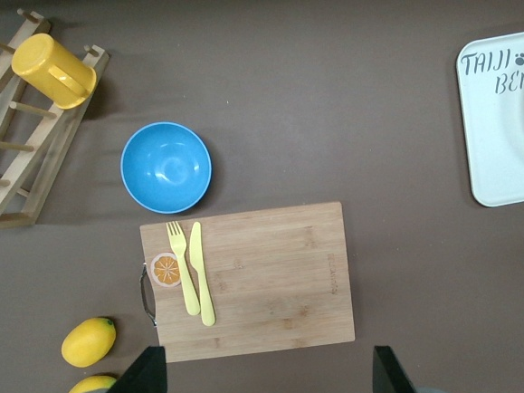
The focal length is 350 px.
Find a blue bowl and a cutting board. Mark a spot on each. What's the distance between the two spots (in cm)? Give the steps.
Blue bowl: pixel (166, 162), depth: about 55.7 cm
Cutting board: pixel (276, 263), depth: about 57.3 cm
Offset across the image: about 23.8 cm
Depth offset = 57.3 - 55.7 = 1.6 cm
Distance = sqrt(offset across the image^2 + depth offset^2) = sqrt(23.8^2 + 1.6^2) = 23.9 cm
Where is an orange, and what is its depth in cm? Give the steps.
Pixel: (166, 275)
Edges: (163, 253), (166, 286)
Apparent size = sqrt((166 - 163)^2 + (286 - 253)^2) = 33 px
Actual size: about 5.5 cm
Depth = focal length * actual size / apparent size = 350 * 5.5 / 33 = 58.3 cm
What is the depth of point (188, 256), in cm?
56.9
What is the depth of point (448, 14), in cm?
55.1
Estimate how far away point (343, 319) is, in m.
0.585
